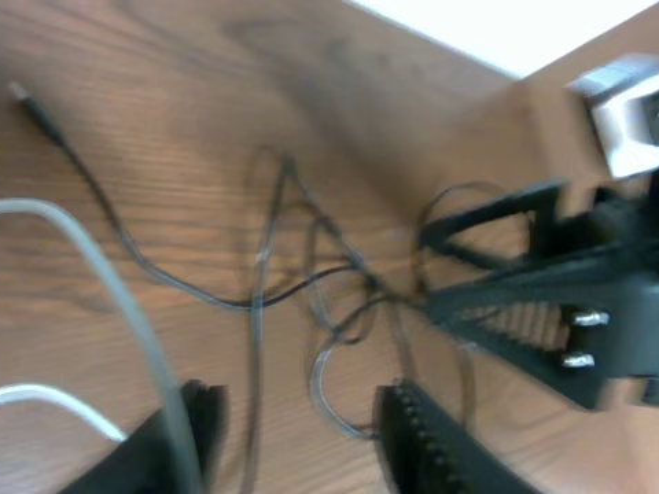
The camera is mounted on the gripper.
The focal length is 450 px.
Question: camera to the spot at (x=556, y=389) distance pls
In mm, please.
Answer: About 188 mm.

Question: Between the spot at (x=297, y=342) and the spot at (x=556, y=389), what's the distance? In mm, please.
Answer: About 223 mm.

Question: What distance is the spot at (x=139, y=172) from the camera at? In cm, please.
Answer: About 31.5 cm.

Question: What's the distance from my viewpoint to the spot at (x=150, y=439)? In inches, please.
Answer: About 2.6 in.

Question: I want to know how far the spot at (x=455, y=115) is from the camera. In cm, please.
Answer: About 67.9 cm.

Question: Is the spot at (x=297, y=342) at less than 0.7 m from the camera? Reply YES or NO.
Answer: YES.

